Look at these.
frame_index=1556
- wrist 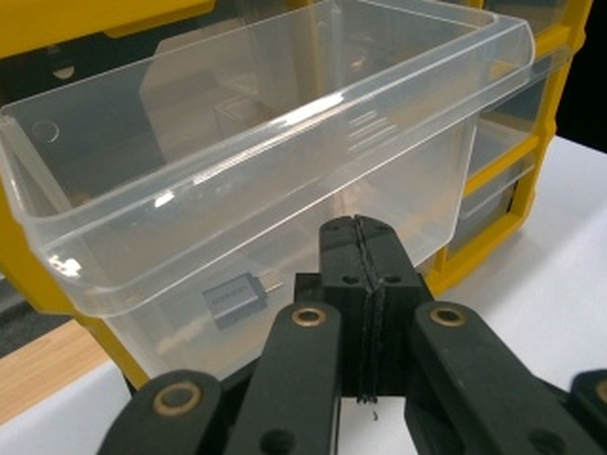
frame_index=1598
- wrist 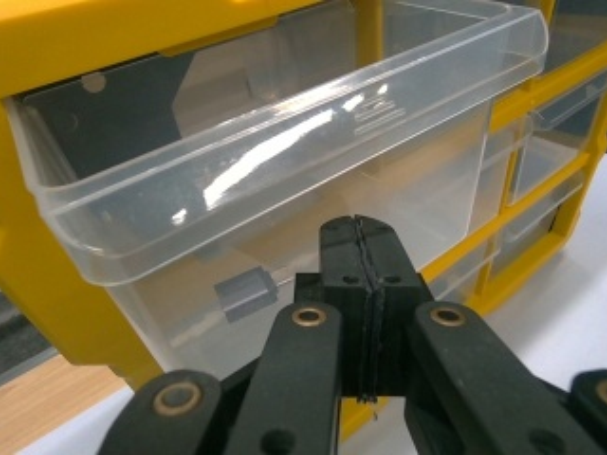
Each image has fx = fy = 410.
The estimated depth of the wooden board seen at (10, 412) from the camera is 15.0 inches.
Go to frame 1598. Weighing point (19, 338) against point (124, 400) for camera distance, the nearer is point (124, 400).
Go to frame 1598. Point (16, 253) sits 4.1 inches from the camera.
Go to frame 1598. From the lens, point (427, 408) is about 2.8 inches away.
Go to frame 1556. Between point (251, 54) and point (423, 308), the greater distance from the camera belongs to point (251, 54).
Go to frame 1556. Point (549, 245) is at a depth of 16.8 inches.
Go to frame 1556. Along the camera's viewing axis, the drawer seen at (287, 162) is 2.9 inches out.
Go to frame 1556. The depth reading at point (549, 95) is 13.5 inches.
